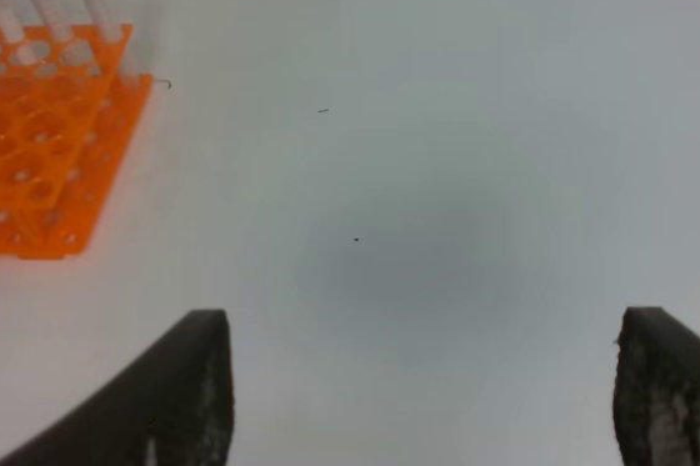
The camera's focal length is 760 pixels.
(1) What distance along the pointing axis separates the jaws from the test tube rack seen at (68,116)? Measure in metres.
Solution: 0.333 m.
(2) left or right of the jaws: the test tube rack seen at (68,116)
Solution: Left.
